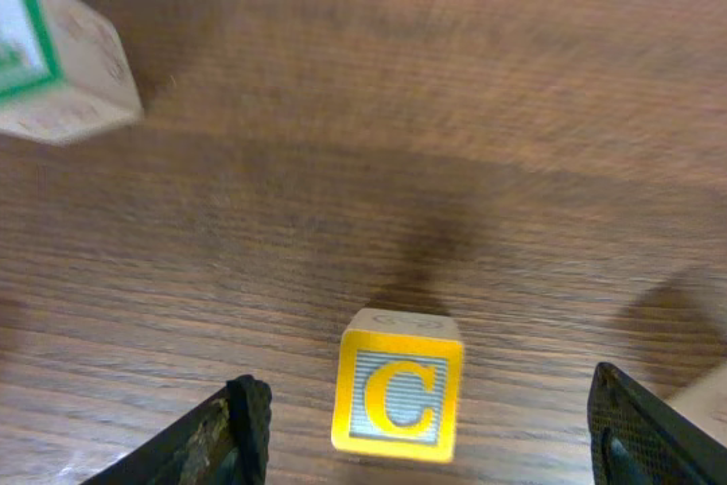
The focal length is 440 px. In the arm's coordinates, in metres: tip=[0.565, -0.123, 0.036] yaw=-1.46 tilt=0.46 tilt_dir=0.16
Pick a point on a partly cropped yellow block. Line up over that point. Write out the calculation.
Partly cropped yellow block: at (403, 349)
Spot straight below the gripper: (411, 383)
Gap right in the image ≈ -0.002 m
Gap up in the image ≈ 0.008 m
Image right, in the arm's axes = (cos(yaw), sin(yaw)) = (cos(-1.46), sin(-1.46)) = (0.111, -0.994)
Image up, in the arm's axes = (-sin(yaw), cos(yaw)) = (0.994, 0.111)
Move = gap right * image right + gap up * image up = -0.002 * (0.111, -0.994) + 0.008 * (0.994, 0.111) = (0.008, 0.003) m
Target = tip + move = (0.565, -0.123) + (0.008, 0.003) = (0.573, -0.120) m
Length of the move = sqrt(0.008^2 + 0.003^2) = 0.009 m
Already lined up (within 0.02 m)? 0.009 < 0.02, so yes
